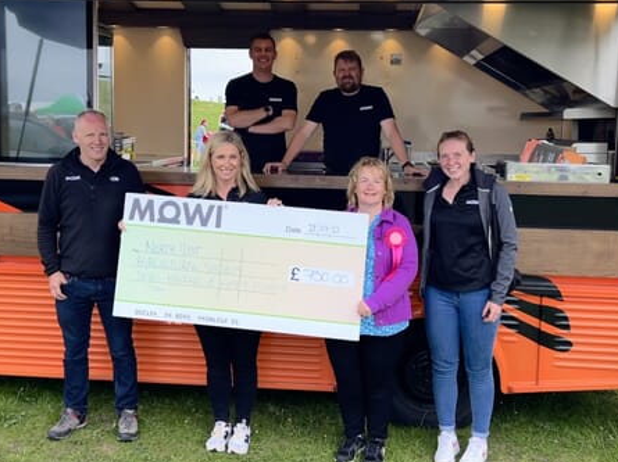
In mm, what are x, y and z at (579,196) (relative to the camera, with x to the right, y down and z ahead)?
(1352, -174, 3668)

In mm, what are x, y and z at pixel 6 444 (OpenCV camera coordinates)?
(-1493, 1052, 3687)

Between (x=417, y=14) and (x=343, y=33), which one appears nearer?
(x=417, y=14)

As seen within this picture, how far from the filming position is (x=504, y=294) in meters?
3.29

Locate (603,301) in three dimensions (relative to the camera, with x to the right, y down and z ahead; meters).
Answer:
(1.45, 0.35, 3.63)

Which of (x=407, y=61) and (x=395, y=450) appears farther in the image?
(x=407, y=61)

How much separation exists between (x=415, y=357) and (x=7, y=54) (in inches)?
108

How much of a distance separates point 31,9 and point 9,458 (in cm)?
232

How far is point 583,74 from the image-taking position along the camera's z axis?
3893 millimetres

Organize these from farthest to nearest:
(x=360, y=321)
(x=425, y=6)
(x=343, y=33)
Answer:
(x=343, y=33)
(x=425, y=6)
(x=360, y=321)

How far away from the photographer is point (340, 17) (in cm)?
606

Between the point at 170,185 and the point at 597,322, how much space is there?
7.55ft

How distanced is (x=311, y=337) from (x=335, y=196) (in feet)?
2.47

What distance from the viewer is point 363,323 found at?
3362 mm

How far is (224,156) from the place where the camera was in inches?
133

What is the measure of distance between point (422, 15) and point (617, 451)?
3.42 m

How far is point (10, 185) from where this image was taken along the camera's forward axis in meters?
3.92

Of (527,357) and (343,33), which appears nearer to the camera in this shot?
(527,357)

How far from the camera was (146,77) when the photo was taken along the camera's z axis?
6914mm

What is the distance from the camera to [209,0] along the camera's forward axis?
4639 mm

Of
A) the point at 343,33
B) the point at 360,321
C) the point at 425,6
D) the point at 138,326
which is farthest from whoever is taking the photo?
the point at 343,33

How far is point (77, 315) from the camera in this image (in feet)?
11.9

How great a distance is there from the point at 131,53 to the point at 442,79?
9.64 feet
